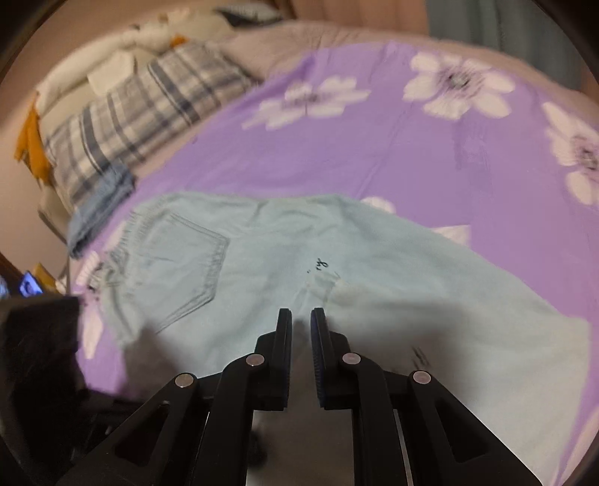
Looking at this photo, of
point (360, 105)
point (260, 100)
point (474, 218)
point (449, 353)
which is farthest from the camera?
point (260, 100)

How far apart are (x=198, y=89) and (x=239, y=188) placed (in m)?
0.53

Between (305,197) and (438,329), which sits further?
(305,197)

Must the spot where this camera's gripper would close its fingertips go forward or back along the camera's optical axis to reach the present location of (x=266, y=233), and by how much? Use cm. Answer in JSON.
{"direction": "forward", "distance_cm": 5.1}

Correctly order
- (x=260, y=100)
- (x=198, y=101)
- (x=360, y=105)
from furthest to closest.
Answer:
(x=198, y=101)
(x=260, y=100)
(x=360, y=105)

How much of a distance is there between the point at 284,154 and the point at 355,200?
0.522 feet

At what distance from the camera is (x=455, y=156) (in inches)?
7.83

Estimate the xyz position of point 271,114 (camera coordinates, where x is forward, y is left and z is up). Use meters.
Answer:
(0.394, 0.055, 0.283)

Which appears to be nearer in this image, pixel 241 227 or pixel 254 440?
pixel 254 440

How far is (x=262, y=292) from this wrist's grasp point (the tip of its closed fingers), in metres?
0.04

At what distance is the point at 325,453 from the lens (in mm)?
88

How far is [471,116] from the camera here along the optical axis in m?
0.23

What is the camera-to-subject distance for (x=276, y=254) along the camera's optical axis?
0.559 ft

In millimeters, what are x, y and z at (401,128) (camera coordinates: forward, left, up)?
(259, -141, 178)

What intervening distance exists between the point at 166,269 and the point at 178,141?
48.9 cm

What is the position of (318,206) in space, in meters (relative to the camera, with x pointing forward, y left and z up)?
(0.180, -0.016, 0.040)

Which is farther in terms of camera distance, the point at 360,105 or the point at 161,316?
the point at 360,105

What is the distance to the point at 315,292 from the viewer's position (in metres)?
0.15

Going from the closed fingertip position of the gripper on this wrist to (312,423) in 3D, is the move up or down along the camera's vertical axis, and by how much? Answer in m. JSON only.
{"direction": "down", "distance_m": 0.052}

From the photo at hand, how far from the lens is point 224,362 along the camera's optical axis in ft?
0.44

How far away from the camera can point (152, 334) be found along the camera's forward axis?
148mm

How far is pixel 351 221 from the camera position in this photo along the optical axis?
0.16 metres

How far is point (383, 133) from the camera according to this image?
0.852 feet

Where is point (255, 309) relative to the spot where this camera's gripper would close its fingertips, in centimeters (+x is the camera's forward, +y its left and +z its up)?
(2.4, 3.1, 0.1)

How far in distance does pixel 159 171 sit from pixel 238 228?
0.35m

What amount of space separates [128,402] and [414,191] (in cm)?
28.9

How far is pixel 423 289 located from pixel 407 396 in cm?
6.9
